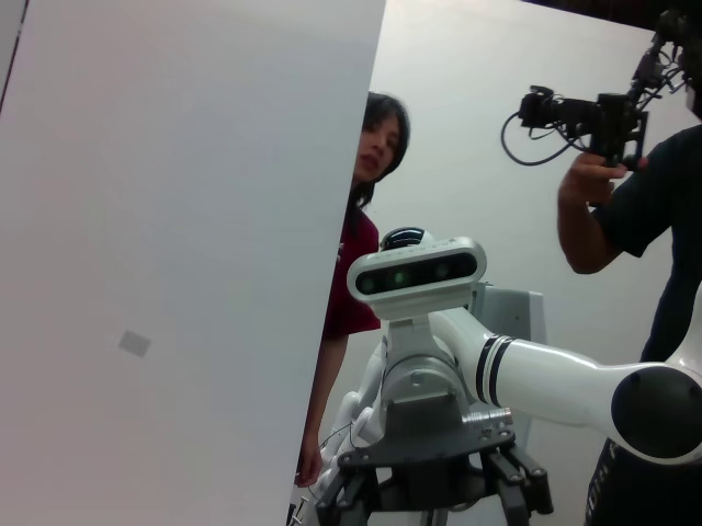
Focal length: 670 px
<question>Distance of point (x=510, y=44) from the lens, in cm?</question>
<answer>292.2 cm</answer>
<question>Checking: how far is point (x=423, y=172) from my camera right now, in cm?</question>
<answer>283.0 cm</answer>
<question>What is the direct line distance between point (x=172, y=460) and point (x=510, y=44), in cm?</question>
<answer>264.5 cm</answer>
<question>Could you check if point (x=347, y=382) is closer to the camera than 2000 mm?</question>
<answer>no</answer>
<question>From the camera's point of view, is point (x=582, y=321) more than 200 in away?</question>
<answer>no</answer>
